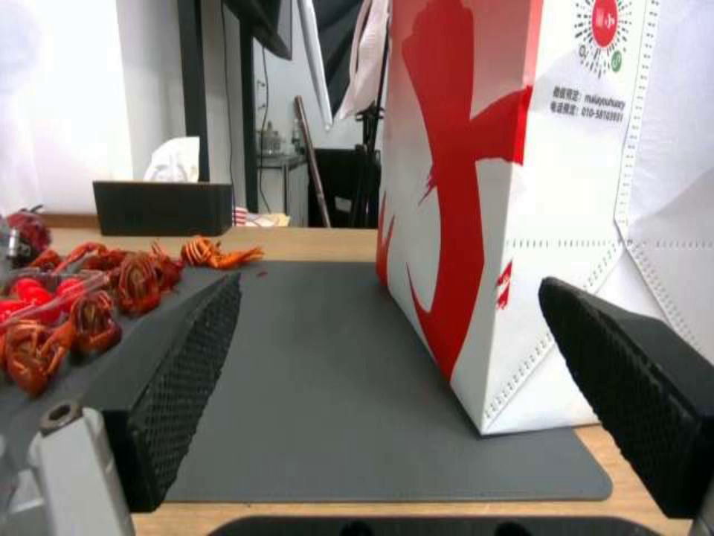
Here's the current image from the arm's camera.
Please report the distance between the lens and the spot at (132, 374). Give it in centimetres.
roughly 7.8 cm

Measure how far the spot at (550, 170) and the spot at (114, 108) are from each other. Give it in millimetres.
roughly 846 mm

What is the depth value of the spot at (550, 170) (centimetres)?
roughly 20.4 cm

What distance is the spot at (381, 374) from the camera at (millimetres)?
roughly 292 mm

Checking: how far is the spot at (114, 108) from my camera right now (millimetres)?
roughly 742 mm

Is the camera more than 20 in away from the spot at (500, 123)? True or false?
false

